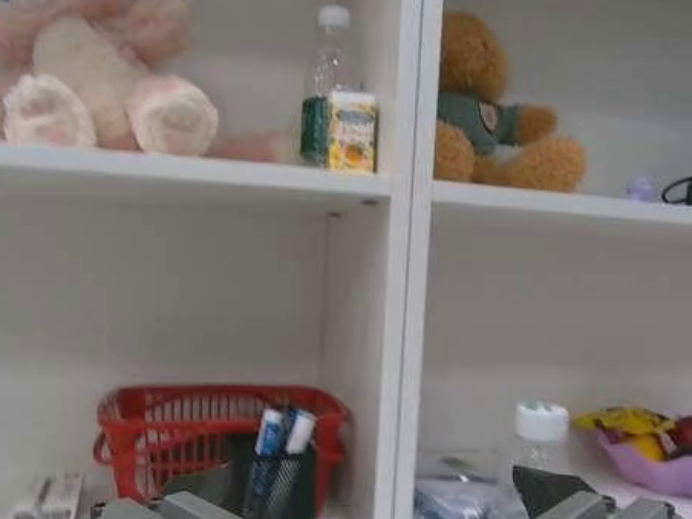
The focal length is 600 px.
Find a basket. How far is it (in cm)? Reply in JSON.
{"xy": [164, 434], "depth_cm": 56.7}
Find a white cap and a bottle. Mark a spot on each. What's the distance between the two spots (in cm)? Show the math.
White cap: pixel (539, 420), depth ≈ 38.3 cm
Bottle: pixel (331, 74), depth ≈ 59.6 cm
Gap in the image plane ≈ 34.6 cm
Depth gap = 59.6 - 38.3 = 21.3 cm
Straight-line distance = sqrt(gap in the image plane^2 + depth gap^2) = sqrt(34.6^2 + 21.3^2) = 40.6 cm
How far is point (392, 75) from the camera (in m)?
0.530
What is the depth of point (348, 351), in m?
0.657
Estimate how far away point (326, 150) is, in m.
0.582
